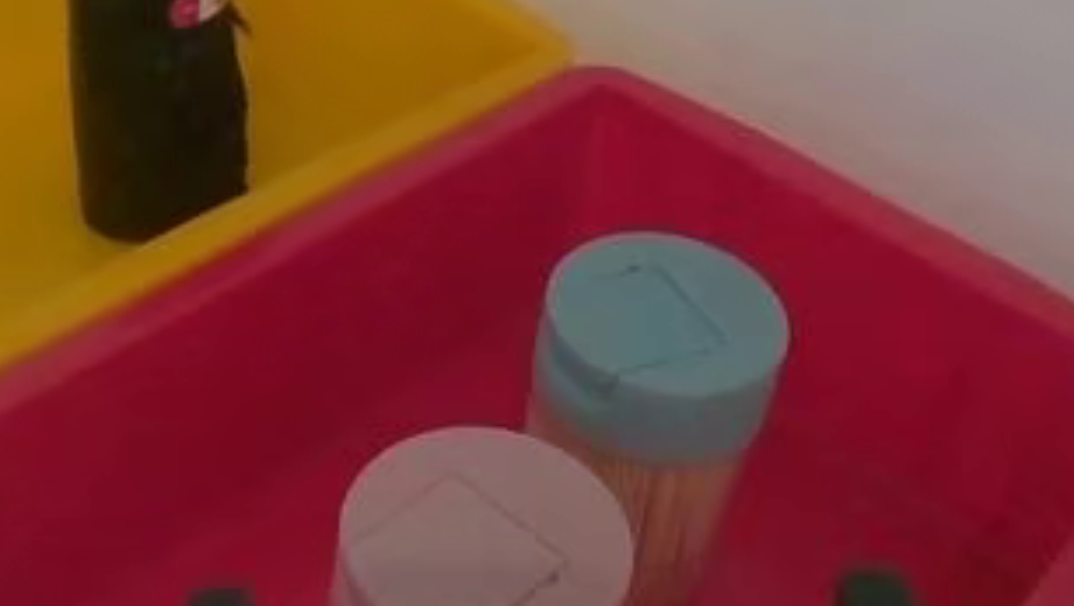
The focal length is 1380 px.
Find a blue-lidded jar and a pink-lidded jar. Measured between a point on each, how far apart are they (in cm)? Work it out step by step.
Blue-lidded jar: at (662, 345), depth ≈ 26.8 cm
Pink-lidded jar: at (484, 544), depth ≈ 22.7 cm
Gap across the image ≈ 4.7 cm
Depth gap = 26.8 - 22.7 = 4.1 cm
Straight-line distance = √(gap across the image² + depth gap²) = √(4.7² + 4.1²) = 6.2 cm
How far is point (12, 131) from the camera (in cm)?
45.1
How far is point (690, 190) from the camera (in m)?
0.373
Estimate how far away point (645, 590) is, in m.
0.304
